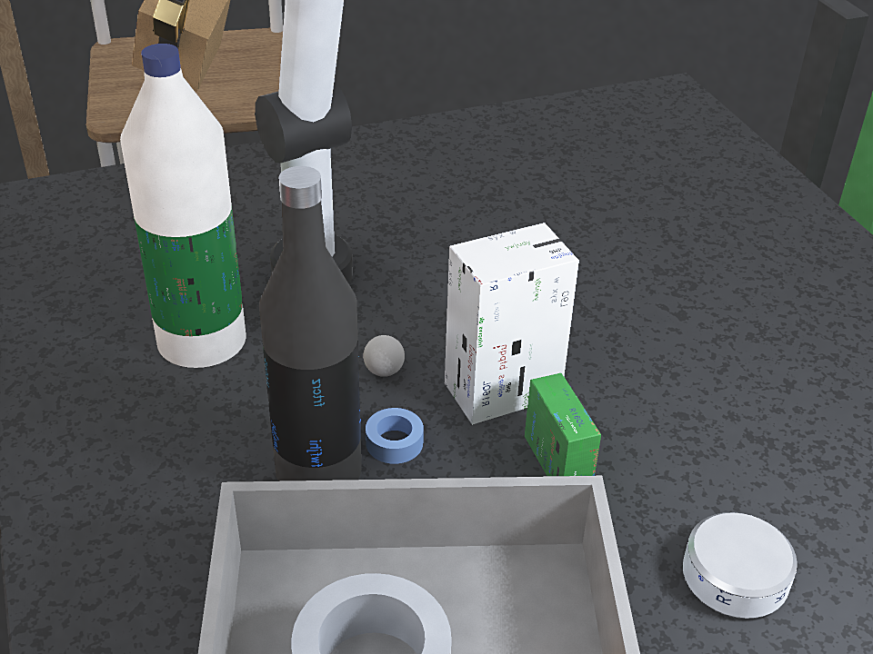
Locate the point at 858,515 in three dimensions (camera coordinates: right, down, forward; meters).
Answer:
(0.363, 0.162, 0.964)

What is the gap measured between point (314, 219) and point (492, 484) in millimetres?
251

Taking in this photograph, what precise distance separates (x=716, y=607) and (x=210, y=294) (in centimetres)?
52.3

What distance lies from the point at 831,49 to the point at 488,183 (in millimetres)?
1203

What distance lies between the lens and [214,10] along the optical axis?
126.9 centimetres

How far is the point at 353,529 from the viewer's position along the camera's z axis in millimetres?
905

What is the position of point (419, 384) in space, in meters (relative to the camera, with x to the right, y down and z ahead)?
(-0.016, 0.056, 1.080)

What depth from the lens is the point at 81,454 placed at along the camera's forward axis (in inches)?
39.32

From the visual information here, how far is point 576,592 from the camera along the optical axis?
0.891 metres

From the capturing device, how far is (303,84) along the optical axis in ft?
3.340

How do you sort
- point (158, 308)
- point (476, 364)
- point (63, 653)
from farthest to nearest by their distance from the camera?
point (158, 308) > point (476, 364) > point (63, 653)

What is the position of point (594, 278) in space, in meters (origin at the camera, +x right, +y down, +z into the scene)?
(0.171, -0.053, 1.217)

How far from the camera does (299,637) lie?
797 mm

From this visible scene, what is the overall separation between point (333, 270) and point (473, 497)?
0.693 feet

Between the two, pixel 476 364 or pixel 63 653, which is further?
pixel 476 364

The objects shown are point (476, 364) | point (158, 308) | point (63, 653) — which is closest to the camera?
point (63, 653)

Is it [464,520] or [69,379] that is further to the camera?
[69,379]

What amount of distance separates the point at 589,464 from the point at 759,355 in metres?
0.274

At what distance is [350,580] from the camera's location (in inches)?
32.93

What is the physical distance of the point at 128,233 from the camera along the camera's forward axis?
1262mm

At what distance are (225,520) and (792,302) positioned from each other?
66.1 cm

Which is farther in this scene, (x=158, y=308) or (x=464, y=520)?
(x=158, y=308)

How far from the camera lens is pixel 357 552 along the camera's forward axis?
3.009ft
